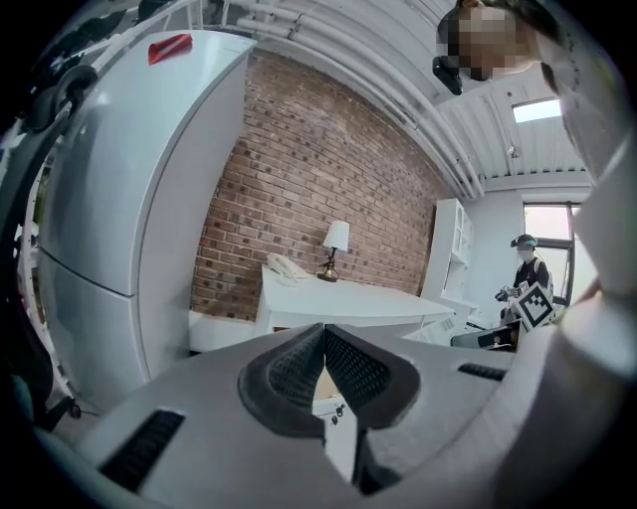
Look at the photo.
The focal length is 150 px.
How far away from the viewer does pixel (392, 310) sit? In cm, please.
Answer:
56.9 cm
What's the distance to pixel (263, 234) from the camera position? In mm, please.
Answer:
865 mm
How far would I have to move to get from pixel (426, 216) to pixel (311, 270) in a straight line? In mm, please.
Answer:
1530 mm
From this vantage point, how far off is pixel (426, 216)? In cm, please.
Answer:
154.2 cm
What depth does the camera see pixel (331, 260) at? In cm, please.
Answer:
94.1 cm
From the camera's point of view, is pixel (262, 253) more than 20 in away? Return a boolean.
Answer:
true
